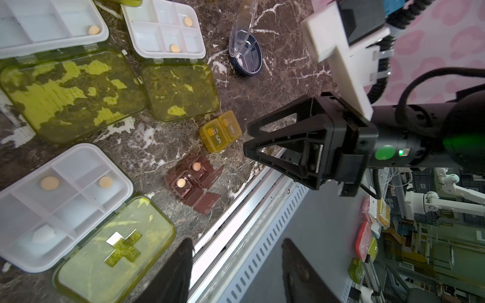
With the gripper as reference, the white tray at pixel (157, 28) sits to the left.
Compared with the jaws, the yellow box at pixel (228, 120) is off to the left.
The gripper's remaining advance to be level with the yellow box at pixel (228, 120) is 18.2cm.
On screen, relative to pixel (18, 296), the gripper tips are higher.
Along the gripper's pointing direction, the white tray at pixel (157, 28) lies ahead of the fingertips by 18.1cm.
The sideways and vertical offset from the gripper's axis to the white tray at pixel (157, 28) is 9.5cm left and 11.9cm up.
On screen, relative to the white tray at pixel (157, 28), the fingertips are lower.
